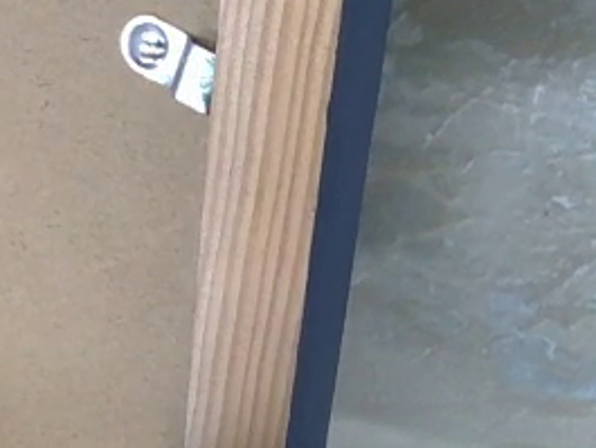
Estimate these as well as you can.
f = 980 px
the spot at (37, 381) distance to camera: 6.1 inches
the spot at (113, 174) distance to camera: 5.5 inches
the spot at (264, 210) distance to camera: 4.5 inches
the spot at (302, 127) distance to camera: 4.3 inches
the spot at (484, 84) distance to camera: 8.4 inches
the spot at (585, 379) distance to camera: 9.4 inches
